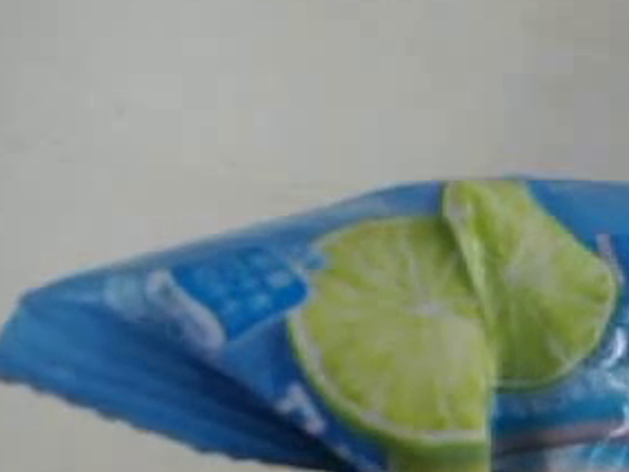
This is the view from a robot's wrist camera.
Please compare the spot at pixel (418, 250) and the spot at pixel (123, 219) and say which is nearer to the camera.
A. the spot at pixel (123, 219)
B. the spot at pixel (418, 250)
B
Relative to the camera, is the spot at pixel (550, 339) nearer than the spot at pixel (14, 277)?
A. Yes
B. No
A
Compute the depth of the spot at pixel (390, 72) in camera coordinates.
A. 19.9in
B. 73.7in
C. 10.3in
D. 38.3in
C
From this vantage point, how far off is the spot at pixel (243, 112)?
A. 26.5in
B. 16.6in
C. 10.4in
D. 6.6in
C
Tell me how far into the scene the spot at pixel (518, 1) sits, measured from the camera.
A. 18.0in
B. 5.8in
C. 10.2in
C
How far is the spot at pixel (550, 339) from the spot at pixel (518, 1)?
A. 6.3in
B. 9.1in
A
